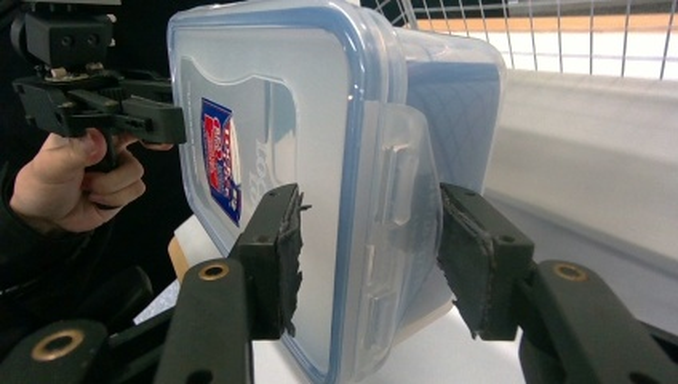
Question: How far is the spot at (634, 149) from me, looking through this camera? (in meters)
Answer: Estimated at 0.252 meters.

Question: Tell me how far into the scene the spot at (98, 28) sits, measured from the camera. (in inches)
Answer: Around 9.6 inches.

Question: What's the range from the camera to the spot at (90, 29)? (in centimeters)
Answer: 24.0 centimeters from the camera.

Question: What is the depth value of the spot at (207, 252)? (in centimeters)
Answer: I'd estimate 45.7 centimeters.

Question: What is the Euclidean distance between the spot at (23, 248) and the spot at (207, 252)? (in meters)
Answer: Approximately 0.194 meters.

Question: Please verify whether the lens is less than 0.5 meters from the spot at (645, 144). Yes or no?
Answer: Yes

